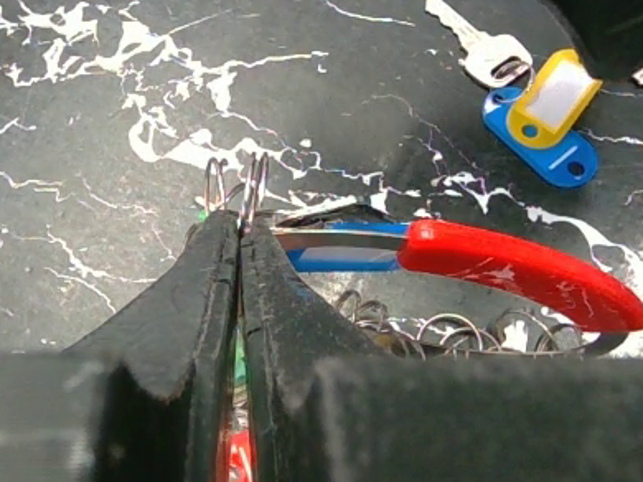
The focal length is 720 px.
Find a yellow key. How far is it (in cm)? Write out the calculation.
Pixel: (546, 111)
Endpoints: (531, 84), (576, 119)
Size in the image = √((576 - 531)² + (119 - 84)²) = 57 px
Physical size ≈ 2.1 cm
Distance = focal length · physical size / size in the image = 720 · 2.1 / 57 = 26.5 cm
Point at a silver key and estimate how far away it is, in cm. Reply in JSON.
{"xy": [497, 61], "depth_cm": 28.8}
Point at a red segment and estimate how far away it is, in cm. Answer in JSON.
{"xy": [482, 256], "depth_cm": 14.6}
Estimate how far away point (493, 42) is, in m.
0.293
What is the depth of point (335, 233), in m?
0.155
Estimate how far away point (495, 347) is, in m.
0.238
